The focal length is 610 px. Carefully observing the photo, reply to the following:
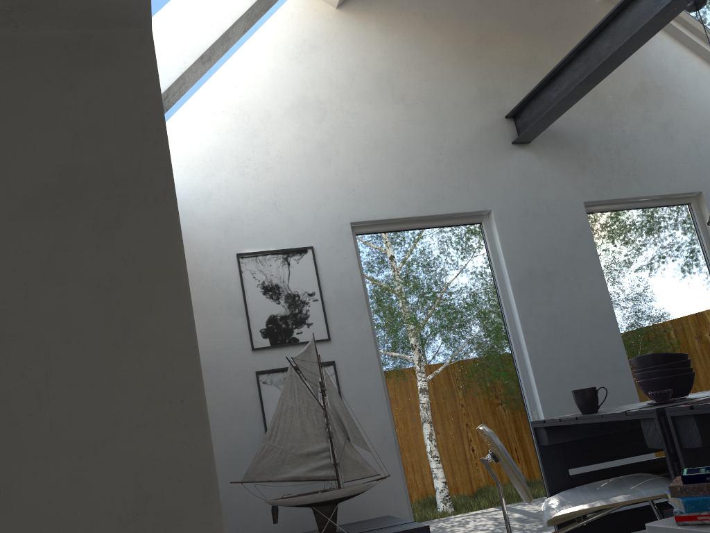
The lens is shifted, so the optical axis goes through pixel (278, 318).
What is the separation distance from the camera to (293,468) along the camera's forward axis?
9.56 feet

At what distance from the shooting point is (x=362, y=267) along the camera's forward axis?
3806 mm

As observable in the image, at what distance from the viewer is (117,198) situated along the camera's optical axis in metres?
1.65

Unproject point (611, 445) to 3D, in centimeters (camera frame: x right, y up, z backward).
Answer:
(159, -61, -292)

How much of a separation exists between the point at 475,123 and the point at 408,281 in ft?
4.03

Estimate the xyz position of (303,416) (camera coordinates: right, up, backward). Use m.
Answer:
(0.11, -0.48, -2.98)

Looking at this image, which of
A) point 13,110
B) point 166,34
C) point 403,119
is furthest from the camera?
point 403,119

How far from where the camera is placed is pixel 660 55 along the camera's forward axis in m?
4.53

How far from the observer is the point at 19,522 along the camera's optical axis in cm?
143

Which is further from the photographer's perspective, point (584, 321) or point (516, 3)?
point (516, 3)

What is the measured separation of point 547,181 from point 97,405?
11.9ft

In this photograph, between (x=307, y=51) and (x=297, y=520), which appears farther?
(x=307, y=51)

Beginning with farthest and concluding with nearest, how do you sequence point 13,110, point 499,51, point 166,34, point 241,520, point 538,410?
point 499,51, point 538,410, point 241,520, point 166,34, point 13,110

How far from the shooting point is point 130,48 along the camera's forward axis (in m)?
1.76

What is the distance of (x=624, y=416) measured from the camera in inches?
90.0

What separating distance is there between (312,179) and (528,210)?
1472 mm

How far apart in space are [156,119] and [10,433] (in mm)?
937

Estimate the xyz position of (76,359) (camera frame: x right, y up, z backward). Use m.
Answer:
(-0.52, -0.10, -1.54)

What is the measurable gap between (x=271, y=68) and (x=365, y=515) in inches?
110

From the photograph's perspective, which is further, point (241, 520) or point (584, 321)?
point (584, 321)

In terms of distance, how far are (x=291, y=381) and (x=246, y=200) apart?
124cm

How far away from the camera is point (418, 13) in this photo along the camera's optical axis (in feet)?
13.8

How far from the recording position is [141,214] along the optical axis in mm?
1656
